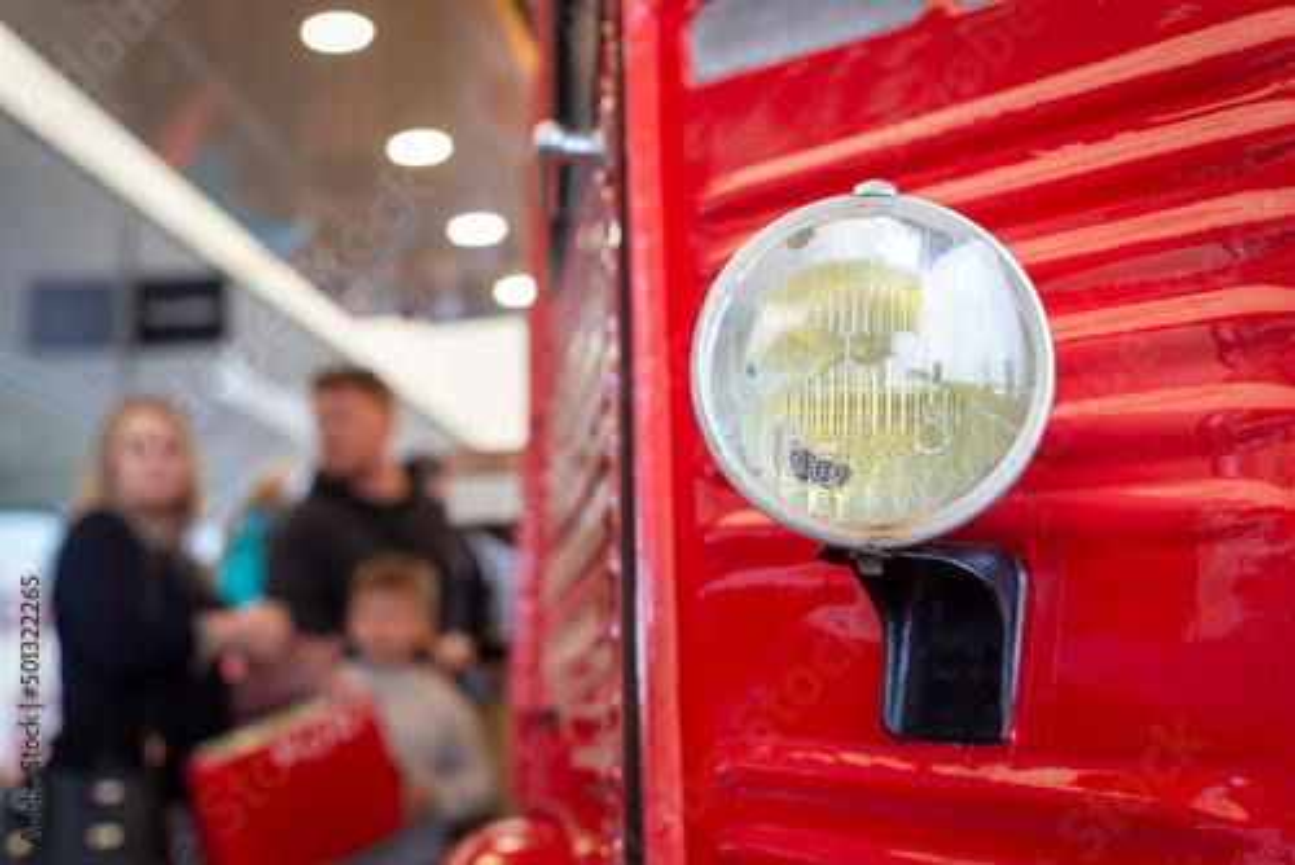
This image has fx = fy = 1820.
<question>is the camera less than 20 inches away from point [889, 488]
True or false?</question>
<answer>False.</answer>
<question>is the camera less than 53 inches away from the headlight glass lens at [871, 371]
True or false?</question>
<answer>True.</answer>
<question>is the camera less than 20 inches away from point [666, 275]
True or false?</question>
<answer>False.</answer>
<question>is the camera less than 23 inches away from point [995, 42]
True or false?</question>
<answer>False.</answer>
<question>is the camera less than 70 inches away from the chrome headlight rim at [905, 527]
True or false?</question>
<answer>True.</answer>
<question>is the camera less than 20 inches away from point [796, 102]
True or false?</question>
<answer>False.</answer>
